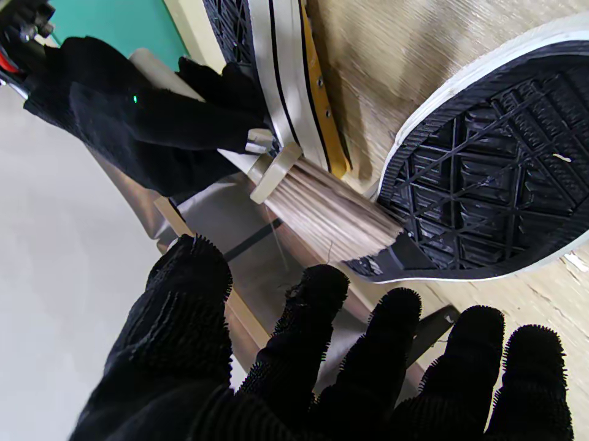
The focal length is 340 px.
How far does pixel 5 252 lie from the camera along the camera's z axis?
2.026ft

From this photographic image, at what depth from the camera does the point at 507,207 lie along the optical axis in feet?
0.410

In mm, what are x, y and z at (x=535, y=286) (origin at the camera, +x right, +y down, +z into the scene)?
(151, 41, 196)

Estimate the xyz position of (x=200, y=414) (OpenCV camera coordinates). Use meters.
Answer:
(-0.014, 0.030, 0.052)

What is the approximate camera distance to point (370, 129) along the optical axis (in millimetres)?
252

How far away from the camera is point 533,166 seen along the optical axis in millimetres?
111

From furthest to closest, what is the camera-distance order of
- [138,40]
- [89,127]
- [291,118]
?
[138,40]
[291,118]
[89,127]

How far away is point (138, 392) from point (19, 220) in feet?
2.452

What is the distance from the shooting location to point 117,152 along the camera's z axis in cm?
19.1

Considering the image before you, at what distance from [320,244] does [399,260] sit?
0.168ft

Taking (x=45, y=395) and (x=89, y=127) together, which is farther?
(x=45, y=395)

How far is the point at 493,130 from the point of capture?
11.4cm

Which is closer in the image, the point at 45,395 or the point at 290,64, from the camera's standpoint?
the point at 290,64

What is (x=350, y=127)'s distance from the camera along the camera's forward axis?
0.274m

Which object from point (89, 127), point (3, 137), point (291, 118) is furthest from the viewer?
point (3, 137)

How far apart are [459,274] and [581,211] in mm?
71

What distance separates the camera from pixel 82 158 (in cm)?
71.4

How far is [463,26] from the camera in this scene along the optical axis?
147 mm

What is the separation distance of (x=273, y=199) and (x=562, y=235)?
0.463 feet

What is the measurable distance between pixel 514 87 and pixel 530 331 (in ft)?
0.255

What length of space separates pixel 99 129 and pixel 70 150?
645 mm

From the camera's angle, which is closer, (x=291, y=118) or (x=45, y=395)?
(x=291, y=118)

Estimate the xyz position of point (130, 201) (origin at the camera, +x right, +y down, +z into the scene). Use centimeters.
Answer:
(-31.6, -3.6, 68.1)
